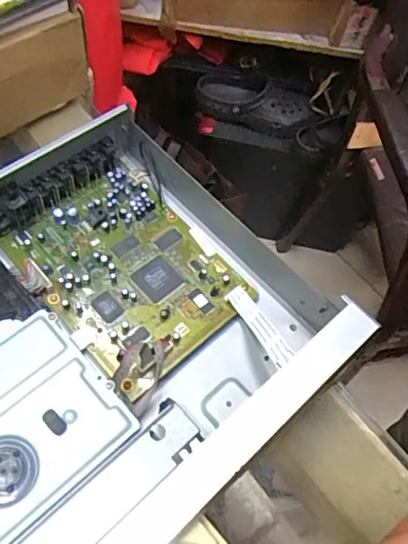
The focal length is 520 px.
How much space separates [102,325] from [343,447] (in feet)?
0.605

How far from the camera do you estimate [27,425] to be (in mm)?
271

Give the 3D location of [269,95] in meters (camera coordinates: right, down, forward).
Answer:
(0.157, -0.427, 1.243)

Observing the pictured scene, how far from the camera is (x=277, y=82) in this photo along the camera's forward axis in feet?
4.092

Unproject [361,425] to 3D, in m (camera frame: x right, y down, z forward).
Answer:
(0.111, 0.107, 0.369)

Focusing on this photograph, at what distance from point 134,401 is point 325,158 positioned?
1.023 metres

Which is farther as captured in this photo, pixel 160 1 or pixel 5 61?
pixel 160 1

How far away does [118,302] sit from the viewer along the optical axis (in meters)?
0.359

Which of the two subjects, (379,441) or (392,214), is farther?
(392,214)

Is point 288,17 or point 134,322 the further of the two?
point 288,17

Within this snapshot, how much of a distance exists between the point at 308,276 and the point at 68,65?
49.68 inches

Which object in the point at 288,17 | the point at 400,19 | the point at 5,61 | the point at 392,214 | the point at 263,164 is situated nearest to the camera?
the point at 5,61

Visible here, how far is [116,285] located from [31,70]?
0.644ft

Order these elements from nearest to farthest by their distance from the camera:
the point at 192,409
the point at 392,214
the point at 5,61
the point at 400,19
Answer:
the point at 192,409
the point at 5,61
the point at 400,19
the point at 392,214

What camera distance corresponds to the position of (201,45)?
1.185m

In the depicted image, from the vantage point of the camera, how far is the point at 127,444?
27.3 centimetres

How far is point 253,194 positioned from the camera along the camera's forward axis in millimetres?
1257

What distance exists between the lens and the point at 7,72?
1.304 feet

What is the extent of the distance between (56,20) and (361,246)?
1.357 meters

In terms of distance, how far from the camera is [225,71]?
1.256 m

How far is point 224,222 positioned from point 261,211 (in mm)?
910

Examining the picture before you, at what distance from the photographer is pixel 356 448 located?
36.1 cm

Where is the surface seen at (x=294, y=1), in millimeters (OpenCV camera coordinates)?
(194, -582, 1101)
